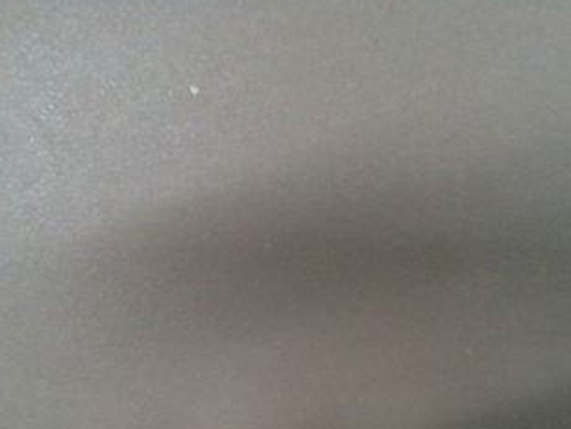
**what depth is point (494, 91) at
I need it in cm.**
Around 15 centimeters.

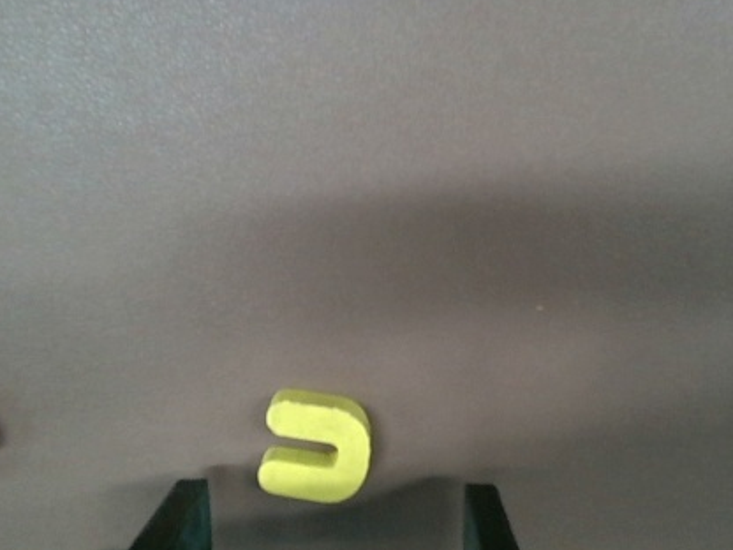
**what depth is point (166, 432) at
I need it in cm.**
Around 16 centimeters.

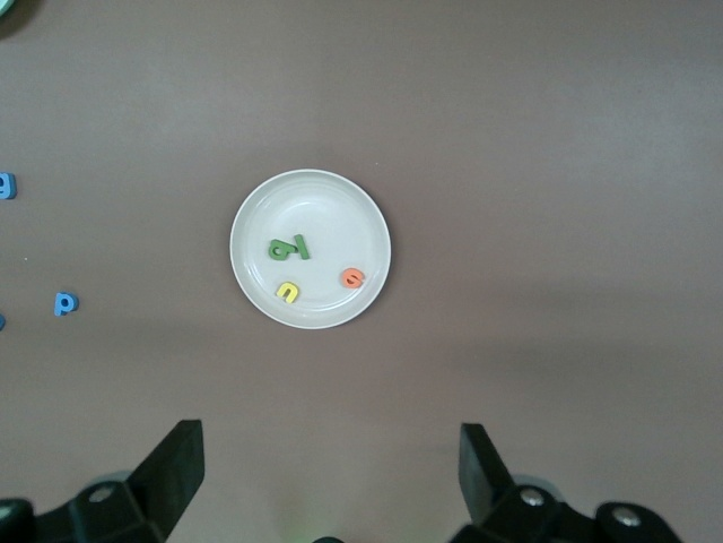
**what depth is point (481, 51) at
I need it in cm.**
Around 50 centimeters.

